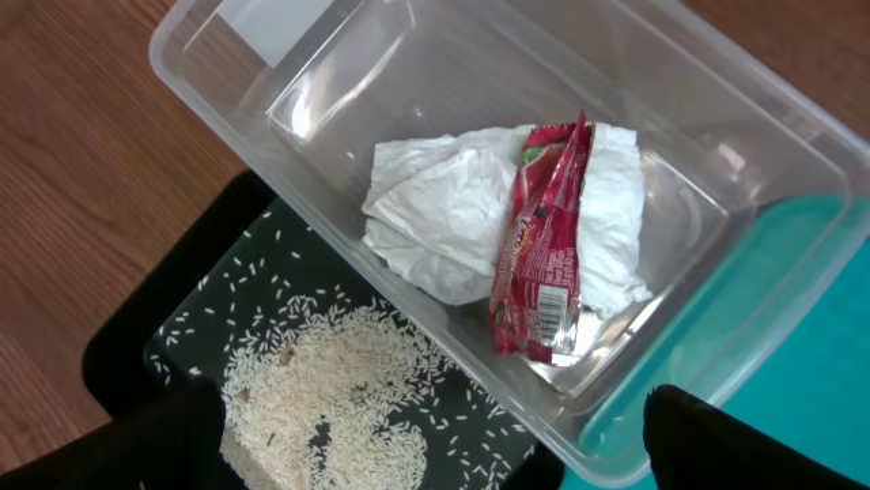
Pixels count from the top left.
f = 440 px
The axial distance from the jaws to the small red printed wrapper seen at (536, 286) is 5.5 inches.
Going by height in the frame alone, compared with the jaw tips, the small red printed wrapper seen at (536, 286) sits higher.
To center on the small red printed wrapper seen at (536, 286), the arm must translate right.
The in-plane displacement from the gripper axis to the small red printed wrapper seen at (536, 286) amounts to 2.2 inches right and 2.2 inches down.
